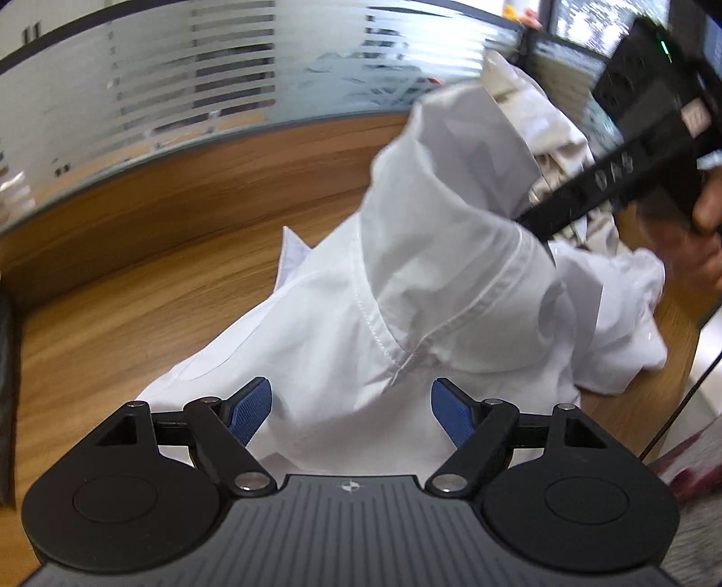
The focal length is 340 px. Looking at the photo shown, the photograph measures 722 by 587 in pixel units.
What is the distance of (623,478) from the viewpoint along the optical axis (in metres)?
0.049

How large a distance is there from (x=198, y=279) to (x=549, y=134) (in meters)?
0.582

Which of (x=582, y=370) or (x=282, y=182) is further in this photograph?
(x=282, y=182)

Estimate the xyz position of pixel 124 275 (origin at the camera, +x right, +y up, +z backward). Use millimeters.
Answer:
(-339, 33, -396)

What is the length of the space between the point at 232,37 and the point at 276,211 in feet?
0.917

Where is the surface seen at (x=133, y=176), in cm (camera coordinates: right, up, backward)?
(-29.5, 15.8, -34.3)

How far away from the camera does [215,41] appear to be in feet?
0.966

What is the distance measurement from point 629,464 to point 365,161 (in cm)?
56.1

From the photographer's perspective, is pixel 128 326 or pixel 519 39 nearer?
pixel 128 326

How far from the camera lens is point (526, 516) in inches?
1.81

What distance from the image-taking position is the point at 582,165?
0.468 metres

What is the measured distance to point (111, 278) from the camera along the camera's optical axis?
1.280 ft

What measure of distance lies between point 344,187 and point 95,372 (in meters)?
0.468

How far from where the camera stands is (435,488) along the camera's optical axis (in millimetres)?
57

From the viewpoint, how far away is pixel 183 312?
14.28 inches

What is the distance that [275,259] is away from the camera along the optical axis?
0.433 meters

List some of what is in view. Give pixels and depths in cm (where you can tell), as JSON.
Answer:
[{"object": "white shirt", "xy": [451, 280]}, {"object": "wooden desk", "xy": [136, 294], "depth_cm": 37.5}, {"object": "frosted glass partition", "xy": [226, 90]}]

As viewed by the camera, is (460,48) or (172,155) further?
(460,48)
